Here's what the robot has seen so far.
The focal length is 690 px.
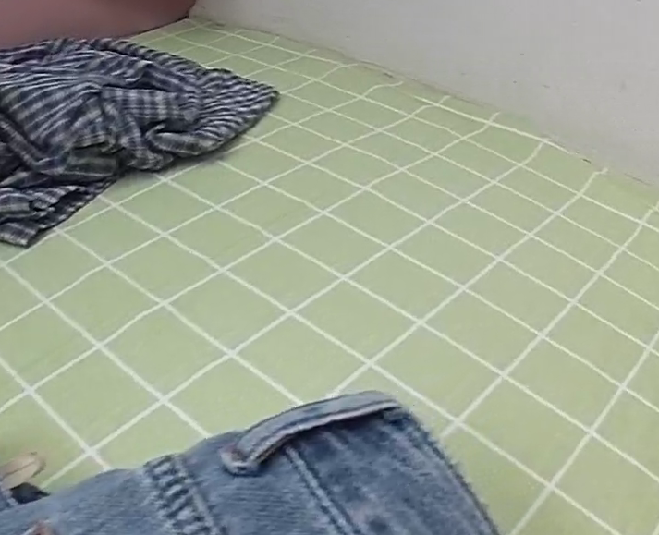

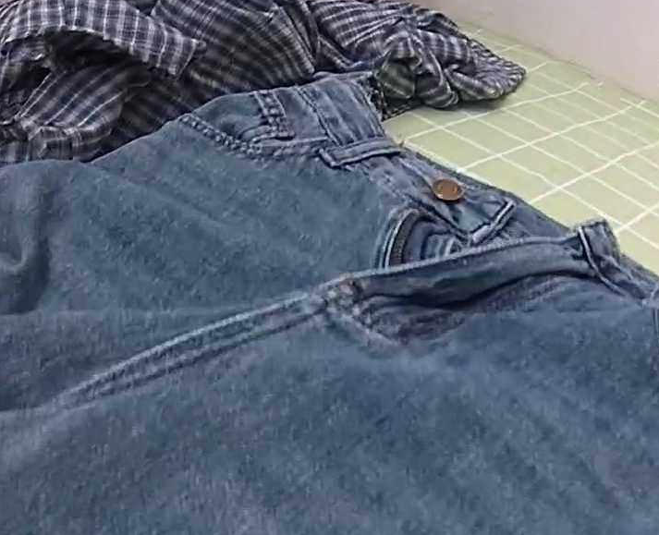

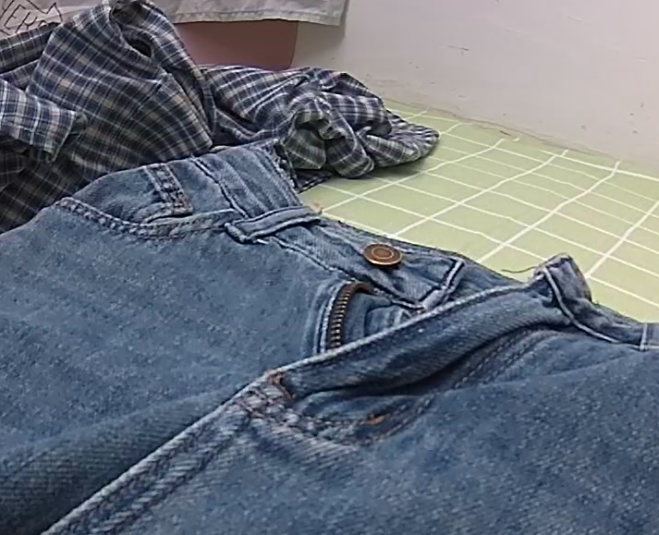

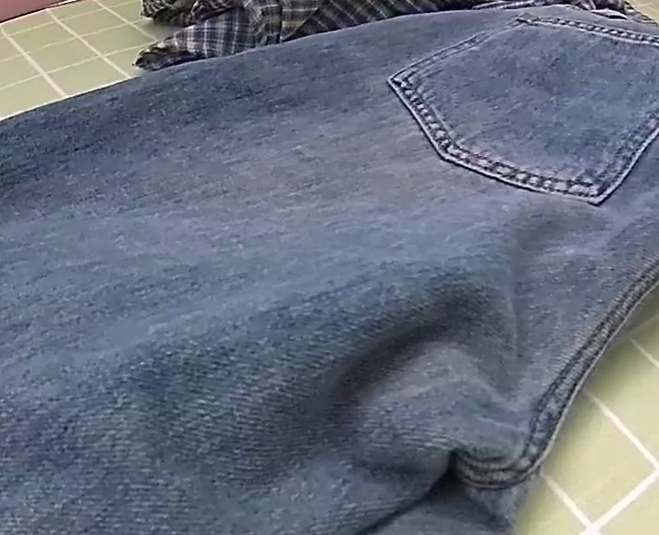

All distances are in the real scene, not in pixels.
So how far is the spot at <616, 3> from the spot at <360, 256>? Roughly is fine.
Roughly 41 centimetres.

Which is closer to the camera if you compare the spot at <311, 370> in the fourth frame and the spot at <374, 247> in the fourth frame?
The spot at <311, 370> in the fourth frame is the nearer one.

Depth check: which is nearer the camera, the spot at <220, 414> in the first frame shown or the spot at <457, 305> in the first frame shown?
The closer one is the spot at <220, 414> in the first frame shown.

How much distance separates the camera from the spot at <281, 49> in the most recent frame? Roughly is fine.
32 centimetres.

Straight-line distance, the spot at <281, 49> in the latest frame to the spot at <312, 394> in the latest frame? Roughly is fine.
My estimate is 21 centimetres.

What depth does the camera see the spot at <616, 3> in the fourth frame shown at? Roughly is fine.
Close to 47 centimetres.

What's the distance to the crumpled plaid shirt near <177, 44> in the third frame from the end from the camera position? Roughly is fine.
It's roughly 36 centimetres from the lens.

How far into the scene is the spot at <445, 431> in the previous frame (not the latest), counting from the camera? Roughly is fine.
Around 17 centimetres.

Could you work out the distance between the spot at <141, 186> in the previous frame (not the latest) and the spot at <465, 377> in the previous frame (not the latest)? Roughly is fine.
It's about 18 centimetres.

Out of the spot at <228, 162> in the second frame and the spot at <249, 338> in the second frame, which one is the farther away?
The farther one is the spot at <228, 162> in the second frame.

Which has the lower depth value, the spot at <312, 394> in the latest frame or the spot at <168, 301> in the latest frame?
The nearer one is the spot at <312, 394> in the latest frame.

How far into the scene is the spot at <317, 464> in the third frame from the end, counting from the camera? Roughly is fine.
It's roughly 19 centimetres from the lens.

